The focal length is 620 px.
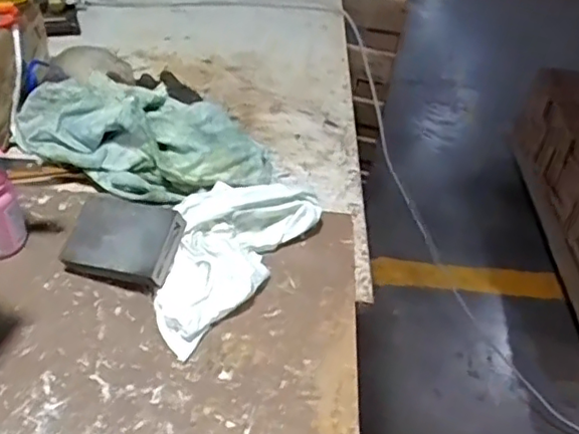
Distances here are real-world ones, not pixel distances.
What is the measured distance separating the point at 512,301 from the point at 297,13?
1.213 meters

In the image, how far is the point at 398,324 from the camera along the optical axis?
177.3cm

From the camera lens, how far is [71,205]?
67.6 centimetres

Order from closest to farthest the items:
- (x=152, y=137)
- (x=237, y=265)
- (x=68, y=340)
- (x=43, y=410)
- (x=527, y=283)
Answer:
(x=43, y=410) → (x=68, y=340) → (x=237, y=265) → (x=152, y=137) → (x=527, y=283)

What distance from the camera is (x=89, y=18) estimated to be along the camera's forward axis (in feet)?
3.880

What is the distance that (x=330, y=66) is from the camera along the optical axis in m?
1.013

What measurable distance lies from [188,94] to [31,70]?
211mm

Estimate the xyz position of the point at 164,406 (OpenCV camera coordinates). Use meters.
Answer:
(-0.101, 0.152, 0.500)

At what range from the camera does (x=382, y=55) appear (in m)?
1.585

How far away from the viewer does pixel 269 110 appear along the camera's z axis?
0.930 m

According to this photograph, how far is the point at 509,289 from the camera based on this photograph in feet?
6.522

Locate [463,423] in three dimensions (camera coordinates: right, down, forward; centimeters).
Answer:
(43.6, 51.7, 155.5)

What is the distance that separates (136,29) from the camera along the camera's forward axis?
1.159 meters

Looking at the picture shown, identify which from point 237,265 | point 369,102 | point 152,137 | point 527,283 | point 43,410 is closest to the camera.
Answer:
point 43,410

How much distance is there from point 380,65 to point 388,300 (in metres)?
0.674

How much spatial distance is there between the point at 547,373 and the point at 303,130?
3.854 ft

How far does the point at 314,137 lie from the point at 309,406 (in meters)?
0.442

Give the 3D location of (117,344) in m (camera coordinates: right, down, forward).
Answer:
(-0.150, 0.110, 0.539)

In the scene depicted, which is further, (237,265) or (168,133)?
(168,133)

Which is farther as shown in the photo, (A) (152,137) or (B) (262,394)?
(A) (152,137)

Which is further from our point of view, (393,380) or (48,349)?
(393,380)

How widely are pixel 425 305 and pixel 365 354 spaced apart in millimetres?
256

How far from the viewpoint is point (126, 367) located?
1.716ft
